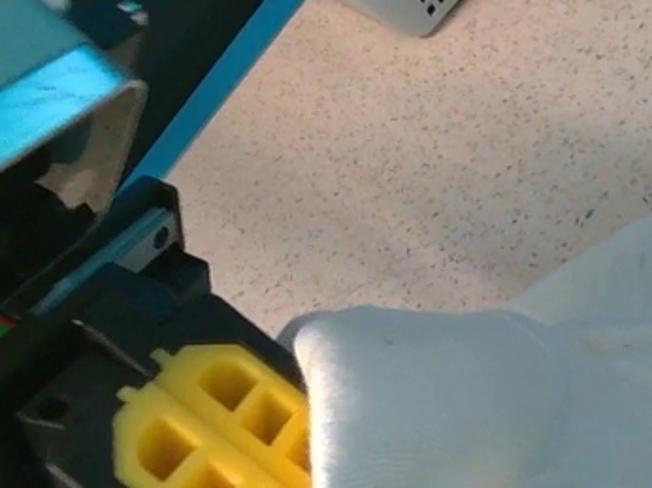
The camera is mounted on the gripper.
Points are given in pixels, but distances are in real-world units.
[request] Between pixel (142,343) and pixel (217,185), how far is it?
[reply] 487 mm
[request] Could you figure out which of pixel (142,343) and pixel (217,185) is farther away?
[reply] pixel (217,185)
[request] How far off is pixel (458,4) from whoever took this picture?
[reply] 540 mm
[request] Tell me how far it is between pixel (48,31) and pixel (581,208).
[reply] 329 mm
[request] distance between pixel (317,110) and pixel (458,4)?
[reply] 126 mm
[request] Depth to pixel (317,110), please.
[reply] 585 mm
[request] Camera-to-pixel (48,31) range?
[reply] 107 mm
